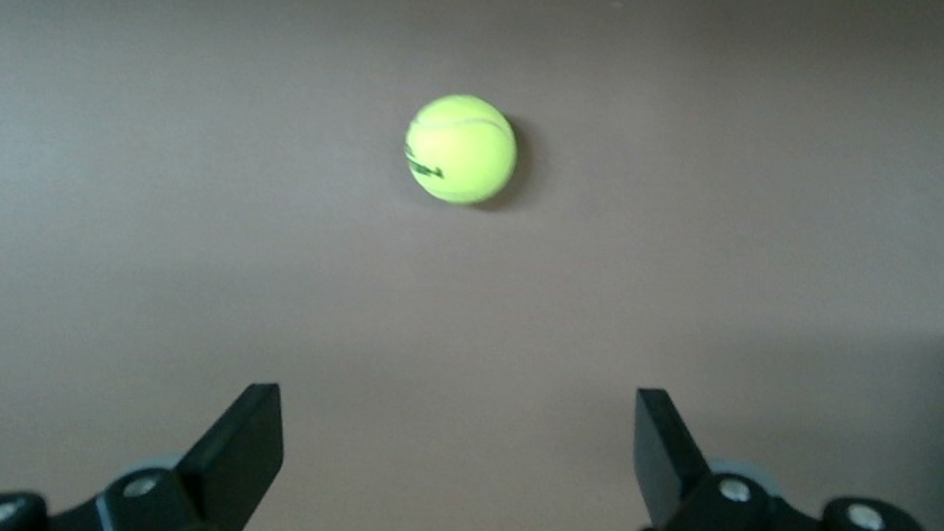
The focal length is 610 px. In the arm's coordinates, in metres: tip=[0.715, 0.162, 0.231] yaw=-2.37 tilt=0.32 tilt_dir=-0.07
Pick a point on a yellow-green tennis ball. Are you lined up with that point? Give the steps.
Yellow-green tennis ball: pixel (459, 139)
Going straight down, the gripper lands at: (562, 317)
Offset right in the picture ≈ -0.052 m
Offset up in the picture ≈ 0.107 m
Picture right, in the arm's axes = (cos(yaw), sin(yaw)) = (cos(-2.37), sin(-2.37)) = (-0.717, -0.697)
Picture up, in the arm's axes = (-sin(yaw), cos(yaw)) = (0.697, -0.717)
Move = offset right × picture right + offset up × picture up = -0.052 × (-0.717, -0.697) + 0.107 × (0.697, -0.717) = (0.112, -0.040) m
Target = tip + move = (0.715, 0.162) + (0.112, -0.040) = (0.827, 0.122) m
Length of the move = √(0.112² + (-0.040)²) = 0.119 m
Lined up (within 0.02 m)? 0.119 ≥ 0.02, so no
